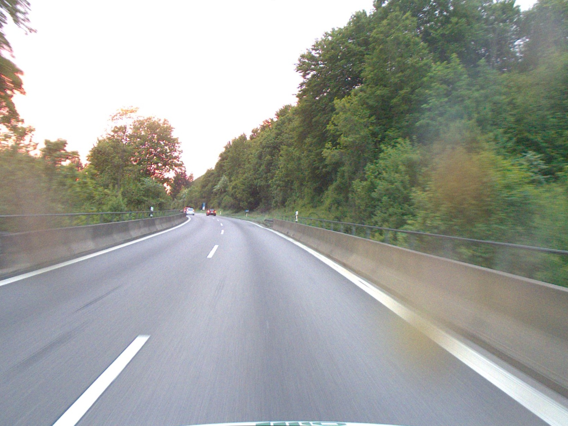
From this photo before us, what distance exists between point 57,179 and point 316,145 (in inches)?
1593

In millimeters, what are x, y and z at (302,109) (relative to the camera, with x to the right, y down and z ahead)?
(2010, -10816, 62559)

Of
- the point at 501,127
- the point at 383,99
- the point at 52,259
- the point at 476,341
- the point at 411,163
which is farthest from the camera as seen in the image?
the point at 383,99

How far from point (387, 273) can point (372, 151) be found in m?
35.6

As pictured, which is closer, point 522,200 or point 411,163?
point 522,200

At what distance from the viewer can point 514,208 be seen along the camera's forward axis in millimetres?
22528

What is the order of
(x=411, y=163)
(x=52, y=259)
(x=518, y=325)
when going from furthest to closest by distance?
(x=411, y=163) > (x=52, y=259) > (x=518, y=325)

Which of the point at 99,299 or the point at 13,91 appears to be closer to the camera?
the point at 99,299

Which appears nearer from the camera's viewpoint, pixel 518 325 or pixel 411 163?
pixel 518 325

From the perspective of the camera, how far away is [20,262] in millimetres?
13515

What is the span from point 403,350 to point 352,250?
1033 cm

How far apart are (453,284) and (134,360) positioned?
16.0 ft

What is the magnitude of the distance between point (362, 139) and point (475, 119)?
10.8 m

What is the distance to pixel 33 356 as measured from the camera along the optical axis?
599 cm

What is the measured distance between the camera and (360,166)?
4729 centimetres

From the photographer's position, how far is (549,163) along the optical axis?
42.3 m

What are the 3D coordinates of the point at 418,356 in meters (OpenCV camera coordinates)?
(1.46, 1.48, 6.29)

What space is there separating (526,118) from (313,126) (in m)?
23.9

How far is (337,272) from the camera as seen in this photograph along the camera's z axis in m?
14.5

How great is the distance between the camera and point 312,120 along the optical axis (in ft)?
209

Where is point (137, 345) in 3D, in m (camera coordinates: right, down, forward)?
(-1.66, 1.44, 6.49)

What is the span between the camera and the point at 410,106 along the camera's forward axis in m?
55.8

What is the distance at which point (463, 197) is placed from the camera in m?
25.6
